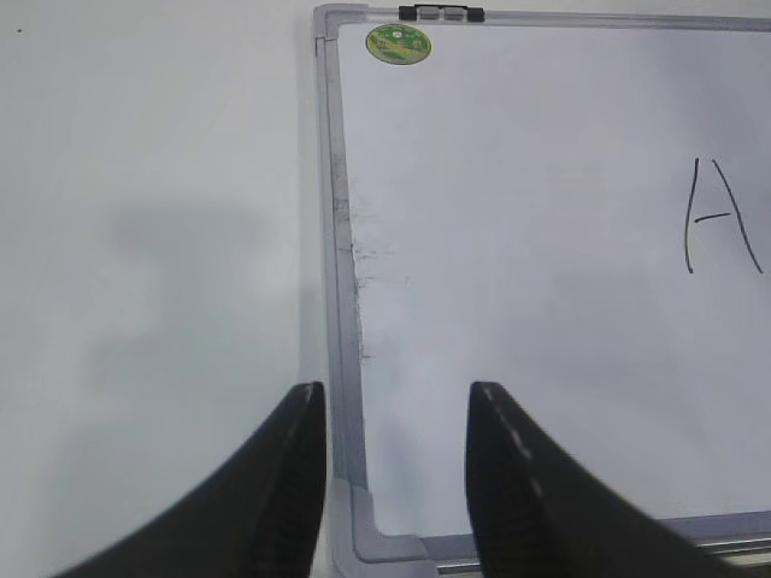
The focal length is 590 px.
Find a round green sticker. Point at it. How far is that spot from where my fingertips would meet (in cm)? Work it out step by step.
Where the fingertips would meet: at (399, 443), depth ≈ 12.0 cm
Round green sticker: at (392, 42), depth ≈ 50.2 cm
Ahead = object depth − fingertip depth = 50.2 − 12.0 = 38.2 cm
Right of the fingertips ≈ 0.2 cm
Down from the fingertips ≈ -22.6 cm
Distance = √(ahead² + right² + down²) = √(38.2² + 0.2² + (-22.6)²) = 44.4 cm
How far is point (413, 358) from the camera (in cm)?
33.9
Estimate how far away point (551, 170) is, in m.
0.43
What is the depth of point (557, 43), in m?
0.52
